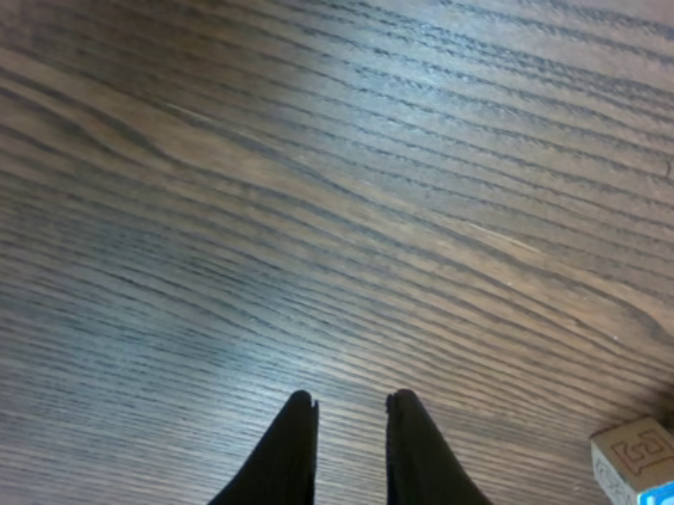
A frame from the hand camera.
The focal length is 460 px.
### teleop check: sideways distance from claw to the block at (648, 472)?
right by 12.1 cm

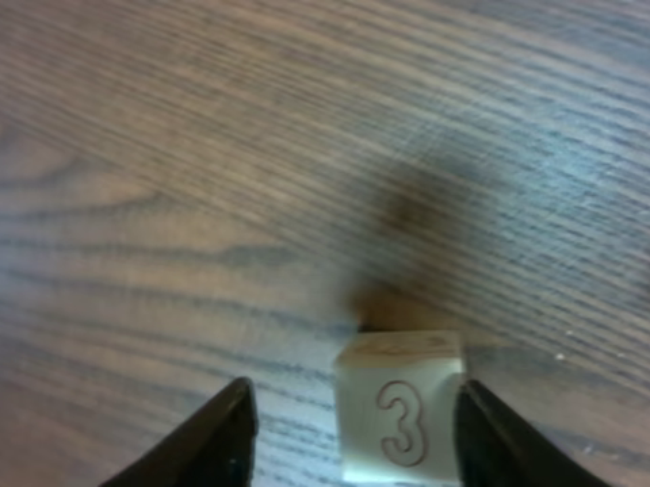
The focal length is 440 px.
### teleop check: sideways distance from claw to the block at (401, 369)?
right by 1.0 cm

